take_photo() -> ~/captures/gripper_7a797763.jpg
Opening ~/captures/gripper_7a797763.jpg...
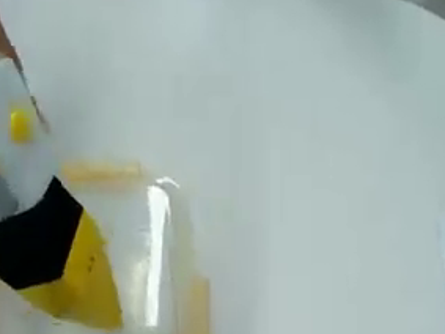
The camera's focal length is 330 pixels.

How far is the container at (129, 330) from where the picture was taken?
Roughly 0.191 m
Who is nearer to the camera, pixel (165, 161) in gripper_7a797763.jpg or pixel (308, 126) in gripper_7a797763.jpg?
Pixel (165, 161) in gripper_7a797763.jpg
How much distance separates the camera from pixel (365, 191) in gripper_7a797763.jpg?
Roughly 0.282 m
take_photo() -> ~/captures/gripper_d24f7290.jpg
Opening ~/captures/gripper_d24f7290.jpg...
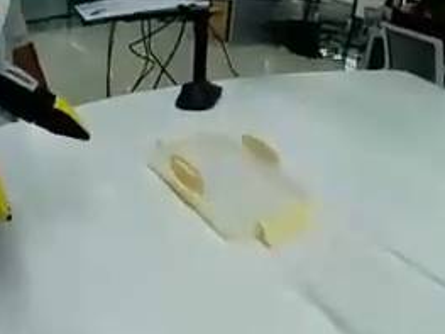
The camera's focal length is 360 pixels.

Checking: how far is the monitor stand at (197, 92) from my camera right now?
Roughly 0.553 m
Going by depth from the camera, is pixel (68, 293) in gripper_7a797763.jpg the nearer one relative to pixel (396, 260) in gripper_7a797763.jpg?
Yes
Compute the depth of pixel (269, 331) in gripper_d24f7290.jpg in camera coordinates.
Roughly 0.220 m
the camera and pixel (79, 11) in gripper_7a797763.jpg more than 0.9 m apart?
No
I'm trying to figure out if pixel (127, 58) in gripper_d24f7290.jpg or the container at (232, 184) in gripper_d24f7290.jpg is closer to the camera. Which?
The container at (232, 184) in gripper_d24f7290.jpg
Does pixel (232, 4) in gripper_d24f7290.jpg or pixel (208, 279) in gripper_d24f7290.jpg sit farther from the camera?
Pixel (232, 4) in gripper_d24f7290.jpg
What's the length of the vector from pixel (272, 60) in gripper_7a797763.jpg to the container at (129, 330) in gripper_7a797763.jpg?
Roughly 0.292 m
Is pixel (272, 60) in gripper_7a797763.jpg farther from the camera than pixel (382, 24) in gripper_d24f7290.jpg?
No
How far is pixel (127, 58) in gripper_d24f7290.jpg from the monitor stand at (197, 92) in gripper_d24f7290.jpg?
Roughly 3.087 m
